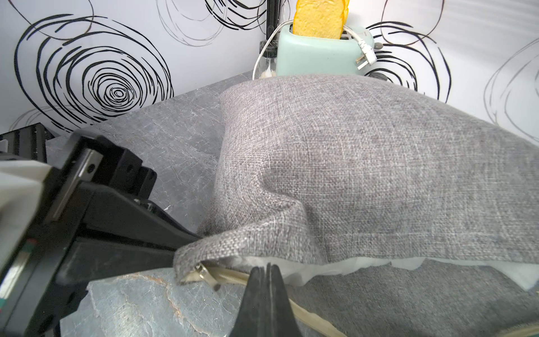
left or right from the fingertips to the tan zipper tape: left
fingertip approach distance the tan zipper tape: 0.011m
